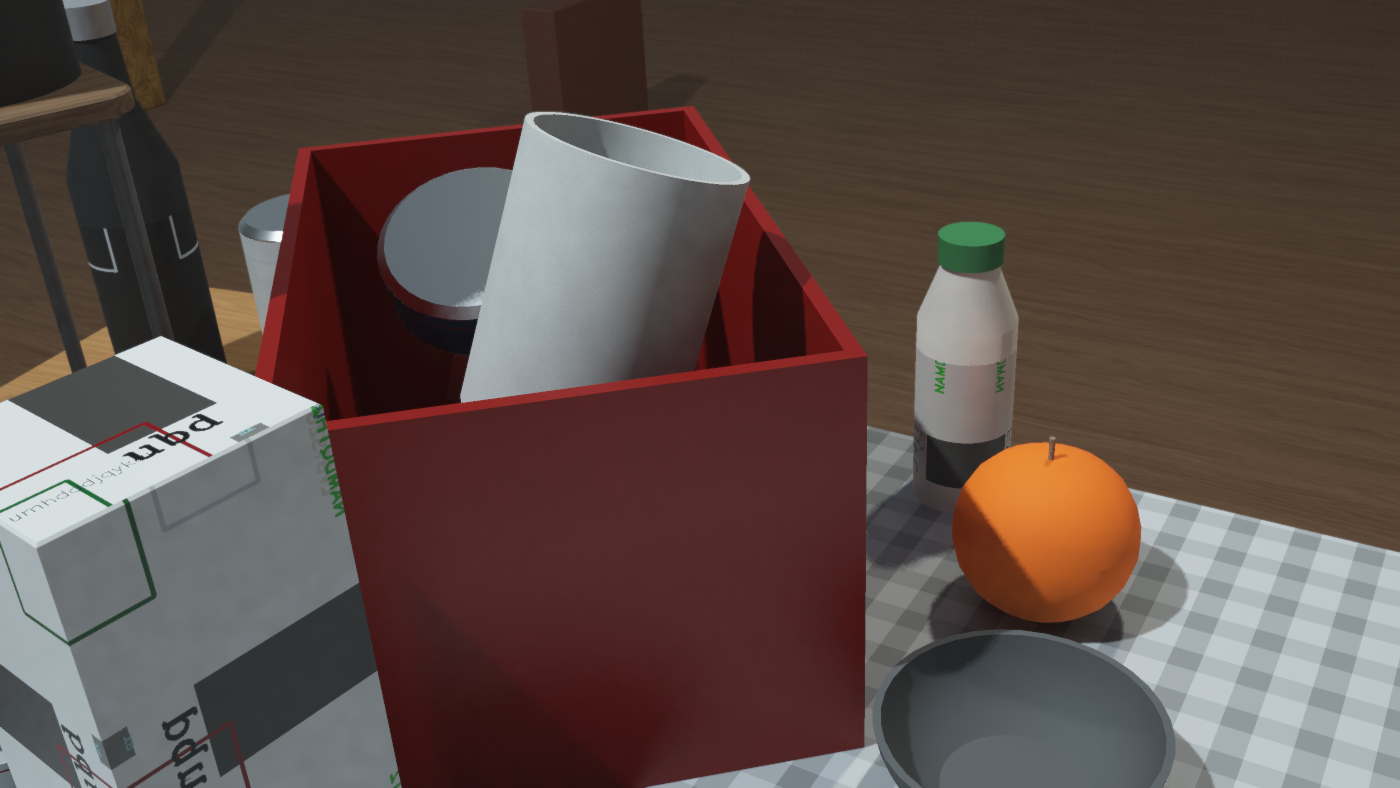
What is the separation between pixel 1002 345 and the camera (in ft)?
2.07

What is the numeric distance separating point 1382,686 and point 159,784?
1.499 ft

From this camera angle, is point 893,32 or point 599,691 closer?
point 599,691

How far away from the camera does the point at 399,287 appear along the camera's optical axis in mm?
586

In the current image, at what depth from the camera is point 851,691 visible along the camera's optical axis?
0.52 meters

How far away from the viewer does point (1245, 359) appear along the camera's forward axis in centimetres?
216.8

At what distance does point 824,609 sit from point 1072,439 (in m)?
1.56

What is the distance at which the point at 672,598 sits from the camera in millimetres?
481

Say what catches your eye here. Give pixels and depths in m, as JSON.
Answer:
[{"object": "bottle", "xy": [963, 364], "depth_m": 0.632}]

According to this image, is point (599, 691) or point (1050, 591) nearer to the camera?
point (599, 691)

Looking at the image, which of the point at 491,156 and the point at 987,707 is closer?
the point at 987,707

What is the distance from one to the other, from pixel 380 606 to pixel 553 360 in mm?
102

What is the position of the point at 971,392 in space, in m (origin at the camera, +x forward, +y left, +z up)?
(0.638, -0.126, 0.001)

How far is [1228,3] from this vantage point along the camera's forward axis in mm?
4205

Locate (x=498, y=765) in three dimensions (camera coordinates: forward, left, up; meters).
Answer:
(0.501, 0.073, -0.135)

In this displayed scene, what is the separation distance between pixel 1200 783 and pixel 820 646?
15.0 cm

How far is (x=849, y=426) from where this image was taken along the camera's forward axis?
0.46 metres

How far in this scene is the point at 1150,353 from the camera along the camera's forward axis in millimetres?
2203
